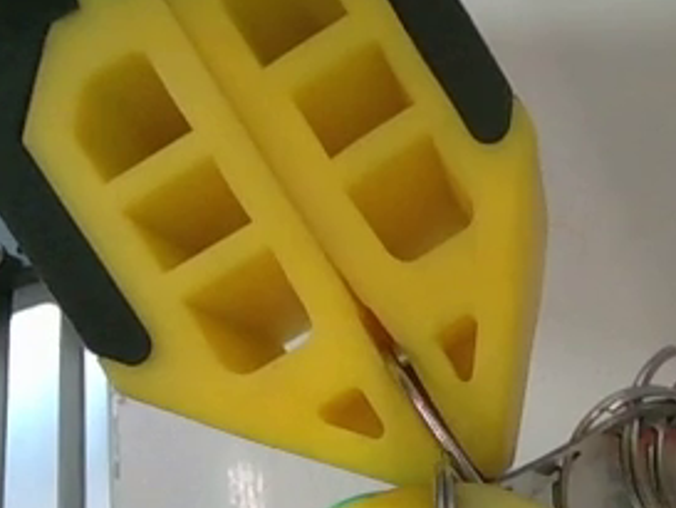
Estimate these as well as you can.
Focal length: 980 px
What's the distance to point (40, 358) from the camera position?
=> 0.364 m.
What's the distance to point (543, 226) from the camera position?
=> 0.106 m.
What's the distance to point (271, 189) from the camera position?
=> 0.098 m.
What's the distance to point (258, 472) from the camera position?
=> 0.315 m.
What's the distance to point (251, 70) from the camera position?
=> 0.099 m.
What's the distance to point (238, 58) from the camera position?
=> 0.099 m.
